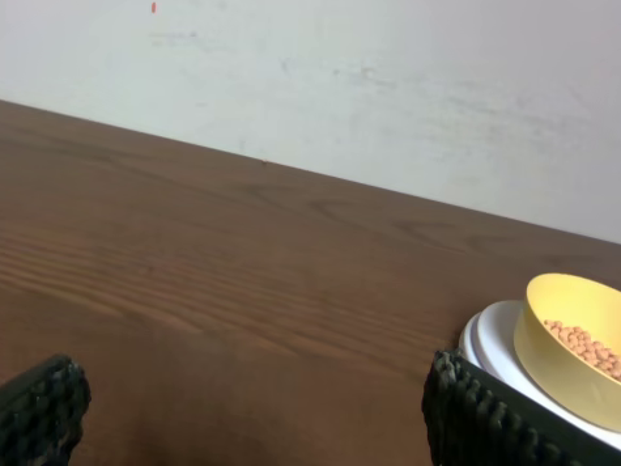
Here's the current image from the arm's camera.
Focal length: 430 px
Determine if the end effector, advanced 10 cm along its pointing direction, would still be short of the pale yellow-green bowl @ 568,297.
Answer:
yes
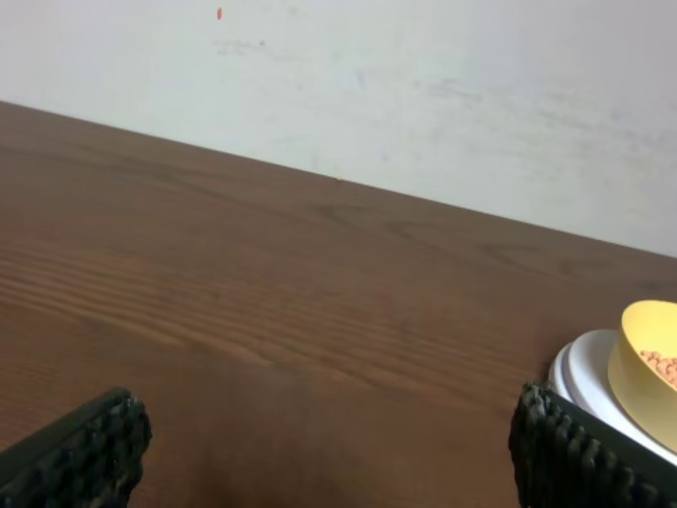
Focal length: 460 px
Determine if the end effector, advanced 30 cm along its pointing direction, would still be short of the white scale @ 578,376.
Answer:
no
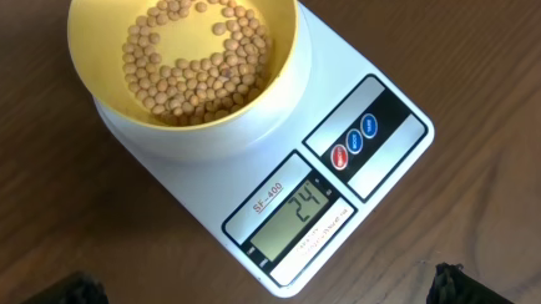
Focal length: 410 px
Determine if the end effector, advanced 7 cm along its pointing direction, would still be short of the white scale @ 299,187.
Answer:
yes
